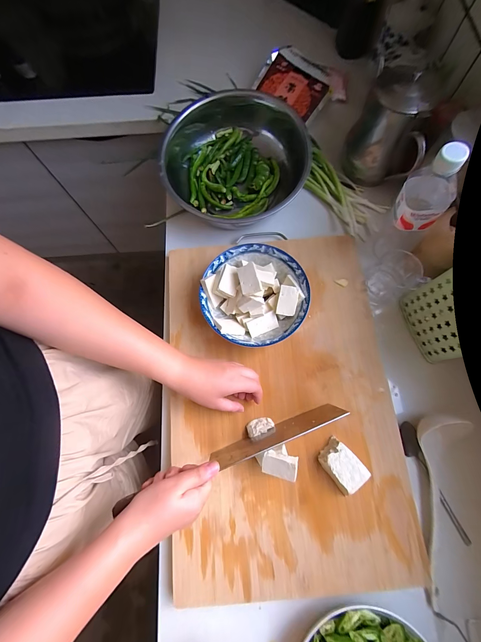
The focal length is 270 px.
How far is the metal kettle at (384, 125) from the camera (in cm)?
49.9
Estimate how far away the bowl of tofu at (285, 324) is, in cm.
45.8
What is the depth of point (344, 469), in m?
0.391
